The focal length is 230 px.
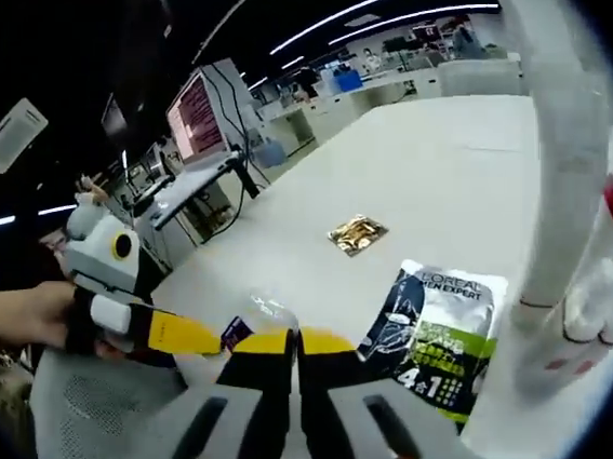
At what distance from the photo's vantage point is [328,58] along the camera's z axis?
4.157 metres

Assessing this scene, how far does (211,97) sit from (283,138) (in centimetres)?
333.4

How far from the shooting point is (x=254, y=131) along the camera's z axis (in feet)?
11.536

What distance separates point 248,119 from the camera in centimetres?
349.5

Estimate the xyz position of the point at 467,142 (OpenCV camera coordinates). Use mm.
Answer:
(346, -185, 368)

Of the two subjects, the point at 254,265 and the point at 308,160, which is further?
the point at 308,160

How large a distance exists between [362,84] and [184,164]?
2.516 meters

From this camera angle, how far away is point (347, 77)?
2300mm

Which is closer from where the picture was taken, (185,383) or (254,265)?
(185,383)

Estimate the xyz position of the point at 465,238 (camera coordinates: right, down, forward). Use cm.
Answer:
(18.2, 1.0, 21.3)

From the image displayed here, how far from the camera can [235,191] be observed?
2.160 meters

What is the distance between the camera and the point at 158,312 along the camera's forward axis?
4.52 inches

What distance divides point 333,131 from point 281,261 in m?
2.672

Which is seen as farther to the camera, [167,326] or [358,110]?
[358,110]

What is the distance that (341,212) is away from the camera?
0.366 meters

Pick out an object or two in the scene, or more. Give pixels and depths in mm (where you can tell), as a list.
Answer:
- sachet (436, 332): 151 mm
- upright white tube (557, 186)

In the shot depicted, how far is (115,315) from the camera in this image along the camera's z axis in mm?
102

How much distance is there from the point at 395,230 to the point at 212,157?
1.602ft
